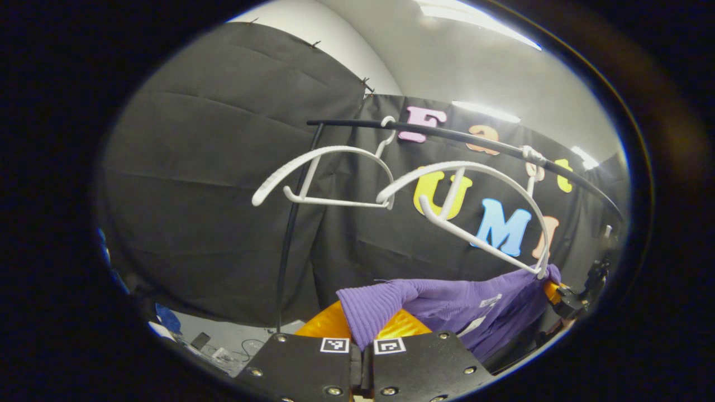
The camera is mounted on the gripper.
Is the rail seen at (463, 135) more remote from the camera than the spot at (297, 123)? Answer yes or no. no
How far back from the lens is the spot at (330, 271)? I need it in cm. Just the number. 109.4
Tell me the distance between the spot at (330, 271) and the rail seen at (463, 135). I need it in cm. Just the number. 112.1
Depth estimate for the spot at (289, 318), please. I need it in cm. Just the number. 105.7
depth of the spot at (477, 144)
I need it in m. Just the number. 0.234
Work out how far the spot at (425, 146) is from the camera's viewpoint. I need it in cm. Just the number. 110.3
